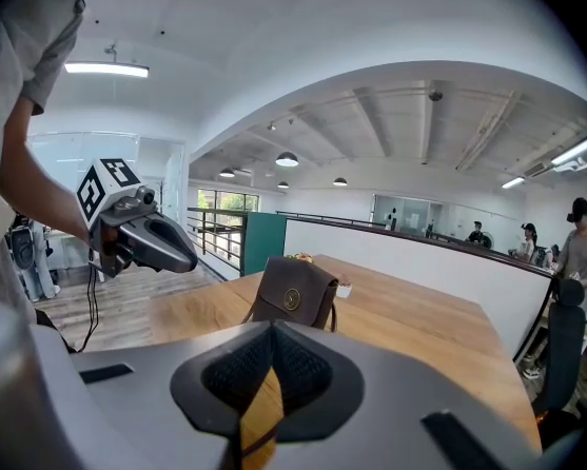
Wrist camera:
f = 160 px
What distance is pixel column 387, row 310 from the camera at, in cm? 49 cm
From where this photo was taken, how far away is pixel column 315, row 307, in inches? 10 in
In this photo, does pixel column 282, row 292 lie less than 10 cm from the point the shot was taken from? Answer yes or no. No
